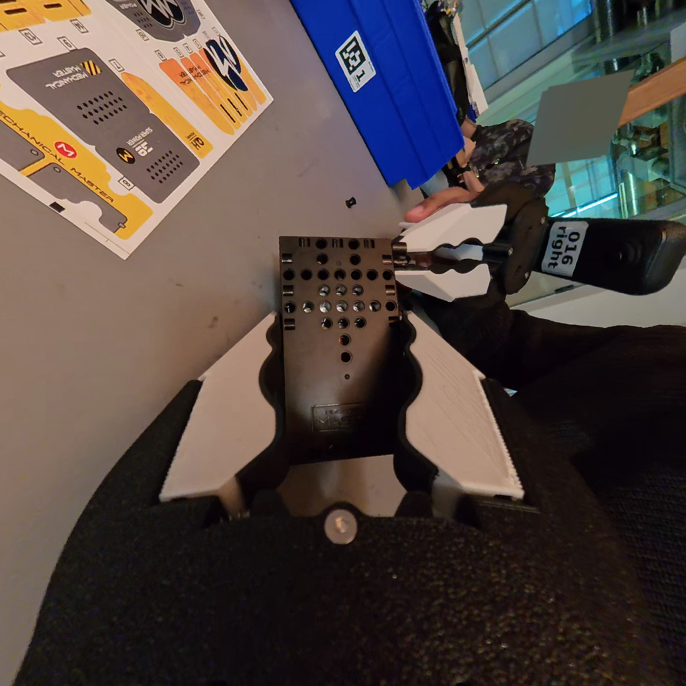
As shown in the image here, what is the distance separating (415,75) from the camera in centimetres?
31.0

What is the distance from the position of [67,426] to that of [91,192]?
3.22 inches

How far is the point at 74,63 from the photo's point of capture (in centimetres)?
11.0

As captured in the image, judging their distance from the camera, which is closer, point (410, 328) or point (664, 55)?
point (410, 328)

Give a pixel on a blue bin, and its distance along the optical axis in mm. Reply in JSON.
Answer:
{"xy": [389, 85], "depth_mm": 323}

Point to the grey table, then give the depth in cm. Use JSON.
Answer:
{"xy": [148, 315], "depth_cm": 10.8}

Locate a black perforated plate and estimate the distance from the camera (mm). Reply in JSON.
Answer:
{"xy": [339, 334], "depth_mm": 132}

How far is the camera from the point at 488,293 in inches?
9.12

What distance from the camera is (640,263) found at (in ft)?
0.590

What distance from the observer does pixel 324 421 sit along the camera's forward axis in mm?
121

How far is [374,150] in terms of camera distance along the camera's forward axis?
37.3 centimetres

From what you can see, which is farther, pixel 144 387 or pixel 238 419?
pixel 144 387

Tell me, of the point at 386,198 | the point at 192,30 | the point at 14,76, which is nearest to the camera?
the point at 14,76

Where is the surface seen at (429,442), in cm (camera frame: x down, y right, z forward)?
(2.5, 2.1, 7.2)

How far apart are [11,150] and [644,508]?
1.262 ft

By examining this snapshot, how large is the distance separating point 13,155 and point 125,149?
38 millimetres

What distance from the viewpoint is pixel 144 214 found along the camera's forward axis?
0.116m

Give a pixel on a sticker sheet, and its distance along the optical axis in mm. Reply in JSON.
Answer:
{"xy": [111, 122], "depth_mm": 116}

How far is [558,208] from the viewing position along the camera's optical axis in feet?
15.225

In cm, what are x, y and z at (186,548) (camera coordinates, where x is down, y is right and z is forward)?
(3.5, -2.7, 4.9)

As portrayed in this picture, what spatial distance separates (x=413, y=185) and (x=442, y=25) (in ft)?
4.317
